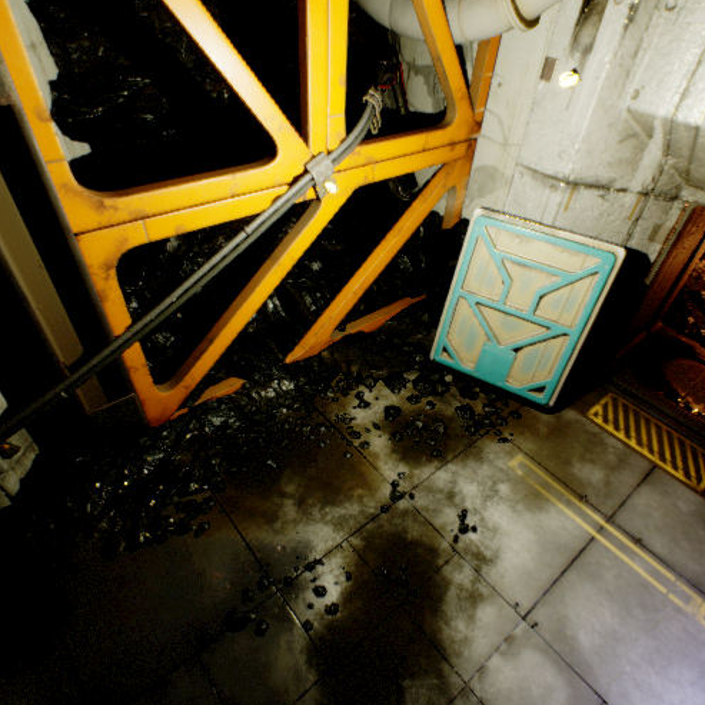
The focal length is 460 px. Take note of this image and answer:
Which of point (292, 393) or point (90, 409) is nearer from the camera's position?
point (90, 409)

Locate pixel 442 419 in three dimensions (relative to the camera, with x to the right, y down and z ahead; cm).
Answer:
(109, 82, 546)

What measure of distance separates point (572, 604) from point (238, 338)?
176 inches

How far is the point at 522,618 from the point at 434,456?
1751 millimetres

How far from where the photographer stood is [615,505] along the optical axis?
15.3ft

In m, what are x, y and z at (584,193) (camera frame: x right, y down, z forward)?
(2.39, -1.63, 4.73)

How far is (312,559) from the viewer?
413cm

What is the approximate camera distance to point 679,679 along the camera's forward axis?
11.5 ft

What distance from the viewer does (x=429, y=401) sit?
18.6 ft

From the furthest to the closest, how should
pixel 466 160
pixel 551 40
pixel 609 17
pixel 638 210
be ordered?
pixel 466 160 → pixel 638 210 → pixel 551 40 → pixel 609 17

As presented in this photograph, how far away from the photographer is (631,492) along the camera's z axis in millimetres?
4808

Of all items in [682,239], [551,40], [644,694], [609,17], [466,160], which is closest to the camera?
[644,694]

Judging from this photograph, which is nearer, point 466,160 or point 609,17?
point 609,17

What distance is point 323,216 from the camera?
15.9 feet

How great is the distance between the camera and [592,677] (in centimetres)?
350

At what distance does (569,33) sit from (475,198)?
85.0 inches

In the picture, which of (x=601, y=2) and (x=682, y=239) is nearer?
(x=601, y=2)

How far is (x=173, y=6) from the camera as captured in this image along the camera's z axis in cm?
311

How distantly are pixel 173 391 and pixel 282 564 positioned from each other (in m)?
2.08

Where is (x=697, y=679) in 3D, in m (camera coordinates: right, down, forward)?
(2.77, 2.64, 3.51)

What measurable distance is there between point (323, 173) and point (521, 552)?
4063 mm

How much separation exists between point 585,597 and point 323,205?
4.47 m

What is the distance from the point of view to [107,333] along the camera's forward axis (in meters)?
3.98
